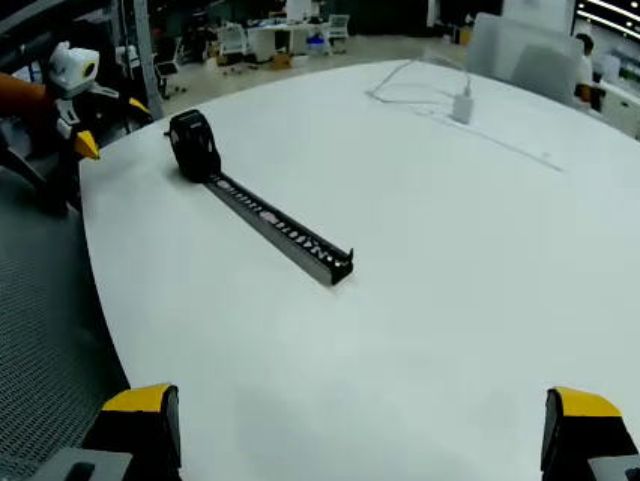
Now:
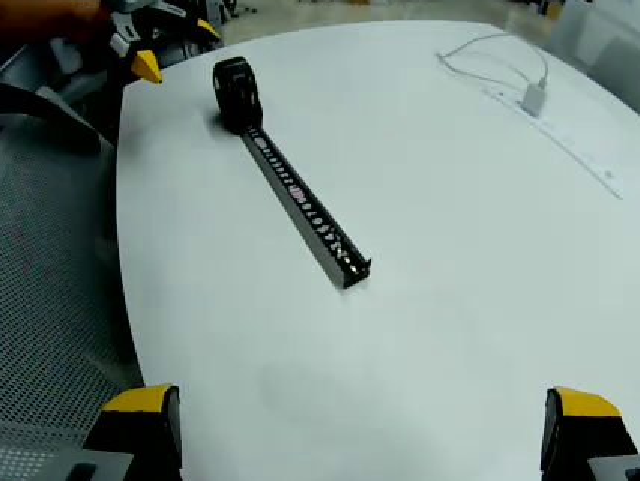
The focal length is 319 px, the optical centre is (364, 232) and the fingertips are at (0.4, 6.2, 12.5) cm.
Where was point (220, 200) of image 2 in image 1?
[193, 237]
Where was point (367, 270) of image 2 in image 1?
[350, 263]
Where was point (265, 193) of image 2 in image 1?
[236, 224]
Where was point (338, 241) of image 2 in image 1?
[317, 245]
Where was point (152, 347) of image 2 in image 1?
[141, 373]
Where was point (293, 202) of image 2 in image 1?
[266, 224]
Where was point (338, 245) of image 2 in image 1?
[318, 249]
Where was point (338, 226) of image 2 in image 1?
[314, 233]
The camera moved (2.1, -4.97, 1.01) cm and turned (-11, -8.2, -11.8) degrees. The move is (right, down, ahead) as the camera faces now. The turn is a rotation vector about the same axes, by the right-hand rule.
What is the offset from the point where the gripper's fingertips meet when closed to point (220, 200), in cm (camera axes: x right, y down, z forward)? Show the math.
In image 1: (193, 237)
Lens distortion: large, but it has little effect on this depth
Without the rotation = (193, 237) rotated by (11, 8.2, 11.8) degrees = (253, 148)
Disparity in y = 148 − 200 = -52 px
Pixels from centre = 148 − 232 = -84 px
Depth = (focal length × move down − pixels from centre × move ahead) / disparity = (319 × (-4.97) − (-84) × 1.01) / (-52) = (-1585.43 − (-84.84)) / (-52) = -1500.59 / (-52) = 28.9 cm
Right of the camera ≈ -14.2 cm
Down from the camera ≈ -3.1 cm
From the fingertips = (right, down, depth) − fingertips = (-14.2, -3.1, 28.9) − (0.4, 6.2, 12.5) = (-14.6, -9.3, 16.4) cm
Between the fingers? no
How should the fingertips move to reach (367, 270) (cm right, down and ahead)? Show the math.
In image 1: (350, 263)
Lens distortion: small
Without the rotation = (350, 263) rotated by (11, 8.2, 11.8) degrees = (396, 203)
Disparity in y = 203 − 270 = -67 px
Pixels from centre = 203 − 232 = -29 px
Depth = (focal length × move down − pixels from centre × move ahead) / disparity = (319 × (-4.97) − (-29) × 1.01) / (-67) = (-1585.43 − (-29.29)) / (-67) = -1556.14 / (-67) = 23.2 cm
Right of the camera = (x − centre x) × depth / focal length = (367 − 364) × 23.2 / 319 = 0.2 cm
Down from the camera = (y − centre y) × depth / focal length = (270 − 232) × 23.2 / 319 = 2.8 cm
From the fingertips = (right, down, depth) − fingertips = (0.2, 2.8, 23.2) − (0.4, 6.2, 12.5) = (-0.2, -3.4, 10.7) cm
Between the fingers? no
